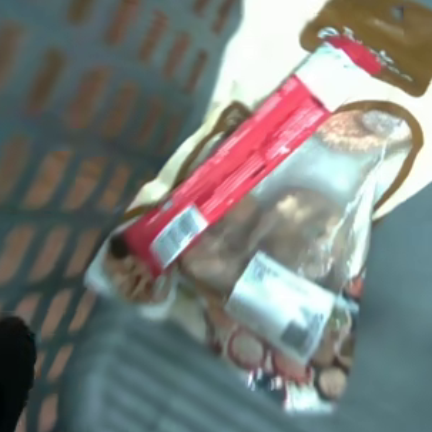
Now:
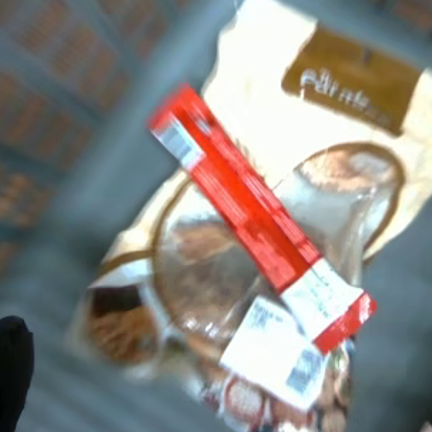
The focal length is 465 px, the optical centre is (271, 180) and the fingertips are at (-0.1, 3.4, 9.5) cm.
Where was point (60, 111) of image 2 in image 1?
[150, 100]
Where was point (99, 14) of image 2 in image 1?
[171, 0]
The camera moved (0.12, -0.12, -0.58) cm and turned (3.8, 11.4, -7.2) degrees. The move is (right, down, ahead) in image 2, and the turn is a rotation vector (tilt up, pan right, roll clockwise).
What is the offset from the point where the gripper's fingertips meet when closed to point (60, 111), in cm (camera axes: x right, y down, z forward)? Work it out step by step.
In image 1: (150, 100)
Lens distortion: small
With the camera's turn undone = (150, 100) rotated by (-3.8, -11.4, 7.2) degrees = (57, 105)
Disparity in y = 105 - 111 = -6 px, too small to triangulate
Depth by eye: about 21.5 cm
Right of the camera = (x - centre x) * depth / focal length = (60 - 271) * 21.5 / 465 = -9.8 cm
Down from the camera = (y - centre y) * depth / focal length = (111 - 180) * 21.5 / 465 = -3.2 cm
Offset = (right, down, depth) - fingertips = (-9.8, -3.2, 21.5) - (-0.1, 3.4, 9.5) = (-9.7, -6.6, 12.0) cm
Between the fingers? no
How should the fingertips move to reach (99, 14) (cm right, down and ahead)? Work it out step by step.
In image 1: (171, 0)
Lens distortion: small
With the camera's turn undone = (171, 0) rotated by (-3.8, -11.4, 7.2) degrees = (96, 8)
Disparity in y = 8 - 14 = -6 px, too small to triangulate
Depth by eye: about 20.3 cm
Right of the camera = (x - centre x) * depth / focal length = (99 - 271) * 20.3 / 465 = -7.5 cm
Down from the camera = (y - centre y) * depth / focal length = (14 - 180) * 20.3 / 465 = -7.2 cm
Offset = (right, down, depth) - fingertips = (-7.5, -7.2, 20.3) - (-0.1, 3.4, 9.5) = (-7.4, -10.6, 10.8) cm
Between the fingers? no
